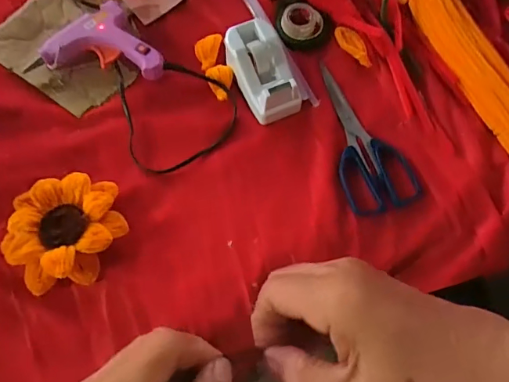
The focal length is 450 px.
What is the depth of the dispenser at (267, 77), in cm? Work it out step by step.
Edges: (242, 23), (280, 119)
Real span across the view ≈ 10.8 cm
Span in the image = √((280 − 242)² + (119 − 23)²) = 103 px
Distance from the camera = focal length × real span / span in the image = 450 × 10.8 / 103 = 47.2 cm
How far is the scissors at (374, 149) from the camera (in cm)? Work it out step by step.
Edges: (322, 62), (384, 211)
Real span across the view ≈ 16.9 cm
Span in the image = √((384 − 322)² + (211 − 62)²) = 161 px
Distance from the camera = focal length × real span / span in the image = 450 × 16.9 / 161 = 47.2 cm
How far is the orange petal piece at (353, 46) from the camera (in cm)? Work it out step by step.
Edges: (334, 32), (372, 64)
Real span across the view ≈ 5.5 cm
Span in the image = √((372 − 334)² + (64 − 32)²) = 50 px
Distance from the camera = focal length × real span / span in the image = 450 × 5.5 / 50 = 49.5 cm
